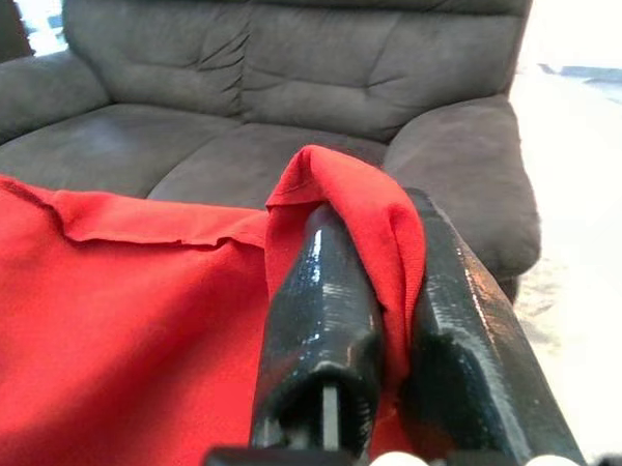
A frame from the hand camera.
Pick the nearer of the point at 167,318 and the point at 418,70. The point at 167,318
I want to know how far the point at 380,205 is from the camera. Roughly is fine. 6 cm
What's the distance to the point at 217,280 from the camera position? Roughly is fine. 11 cm
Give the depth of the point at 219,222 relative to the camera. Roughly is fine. 11 cm
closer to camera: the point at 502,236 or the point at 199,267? The point at 199,267
